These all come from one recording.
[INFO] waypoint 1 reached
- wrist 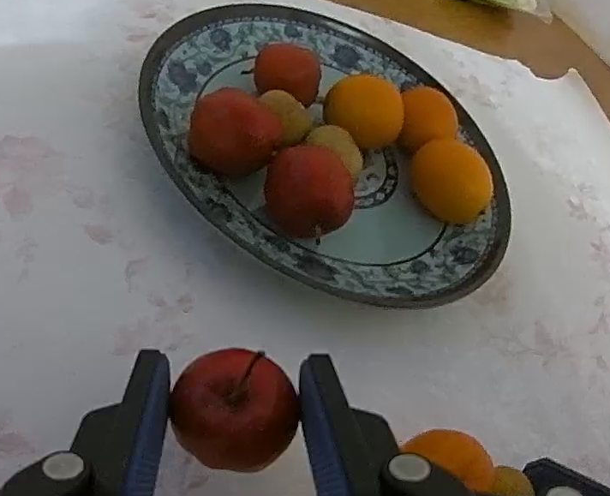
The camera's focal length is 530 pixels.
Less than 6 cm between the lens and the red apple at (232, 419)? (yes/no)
No.
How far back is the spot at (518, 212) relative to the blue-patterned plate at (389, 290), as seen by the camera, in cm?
8.3 cm.
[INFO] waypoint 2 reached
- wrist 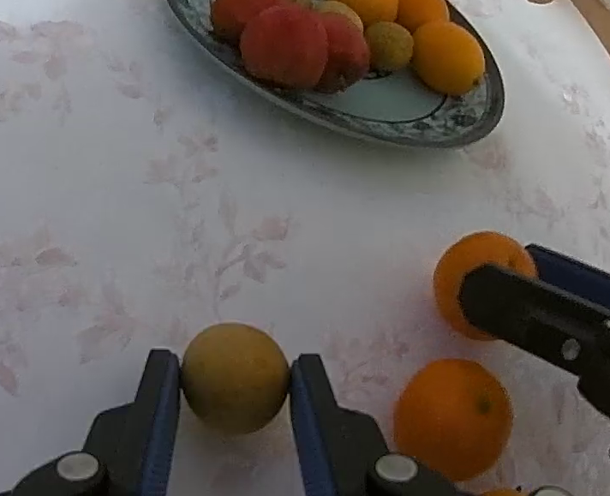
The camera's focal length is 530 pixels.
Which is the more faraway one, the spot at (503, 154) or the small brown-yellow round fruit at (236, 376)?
The spot at (503, 154).
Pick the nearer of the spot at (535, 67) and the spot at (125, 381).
The spot at (125, 381).
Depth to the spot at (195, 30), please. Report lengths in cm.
18.3 cm.
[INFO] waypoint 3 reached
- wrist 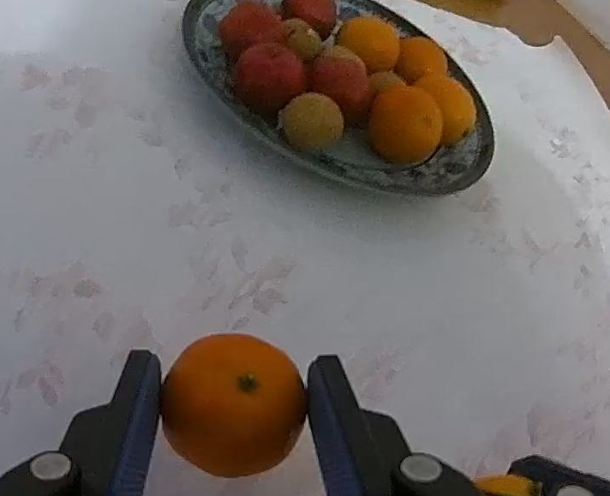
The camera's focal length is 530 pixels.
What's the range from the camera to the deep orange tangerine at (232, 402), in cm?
11.0 cm.
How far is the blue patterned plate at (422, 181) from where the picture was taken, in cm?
24.1 cm.
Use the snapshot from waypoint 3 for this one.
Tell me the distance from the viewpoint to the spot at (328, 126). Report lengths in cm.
21.4 cm.
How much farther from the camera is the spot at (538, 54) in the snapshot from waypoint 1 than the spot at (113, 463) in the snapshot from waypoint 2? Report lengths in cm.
38.2 cm.
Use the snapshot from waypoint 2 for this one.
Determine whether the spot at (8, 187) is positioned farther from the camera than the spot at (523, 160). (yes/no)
No.
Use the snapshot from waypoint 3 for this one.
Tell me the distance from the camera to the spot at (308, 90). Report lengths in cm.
22.9 cm.
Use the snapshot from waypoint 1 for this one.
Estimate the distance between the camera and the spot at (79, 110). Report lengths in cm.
19.3 cm.
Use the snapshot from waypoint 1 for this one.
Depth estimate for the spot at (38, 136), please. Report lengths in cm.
17.7 cm.
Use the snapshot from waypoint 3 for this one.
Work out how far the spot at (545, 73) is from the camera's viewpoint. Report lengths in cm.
40.9 cm.
